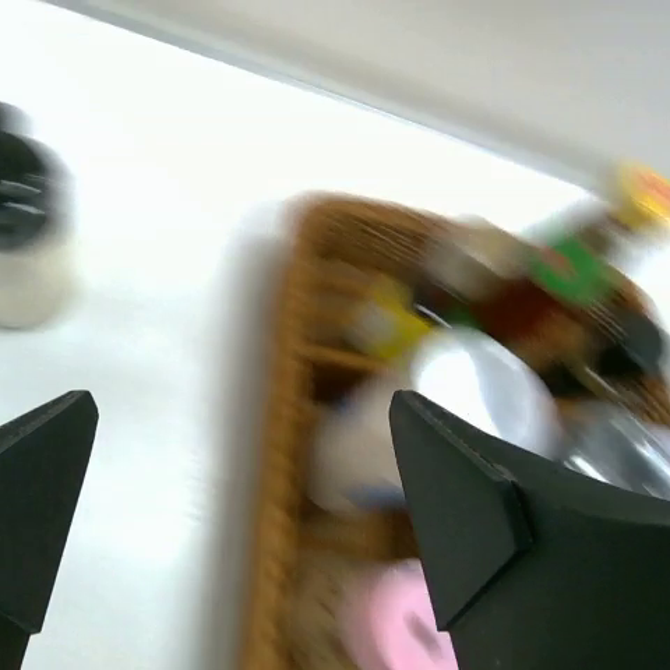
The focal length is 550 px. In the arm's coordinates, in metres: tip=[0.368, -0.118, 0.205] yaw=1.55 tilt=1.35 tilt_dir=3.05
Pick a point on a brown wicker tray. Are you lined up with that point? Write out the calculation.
Brown wicker tray: pixel (349, 237)
Where the gripper would land if it went straight down: (154, 511)
Offset right in the image ≈ 0.118 m
Offset up in the image ≈ 0.185 m
Image right, in the arm's axes = (cos(yaw), sin(yaw)) = (cos(1.55), sin(1.55)) = (0.021, 1.000)
Image up, in the arm's axes = (-sin(yaw), cos(yaw)) = (-1.000, 0.021)
Move = offset right × image right + offset up × image up = 0.118 × (0.021, 1.000) + 0.185 × (-1.000, 0.021) = (-0.183, 0.122) m
New position = tip + move = (0.368, -0.118) + (-0.183, 0.122) = (0.185, 0.004) m
Distance to move = √((-0.183)² + 0.122²) = 0.220 m
Lined up (within 0.02 m)? 0.220 ≥ 0.02, so no
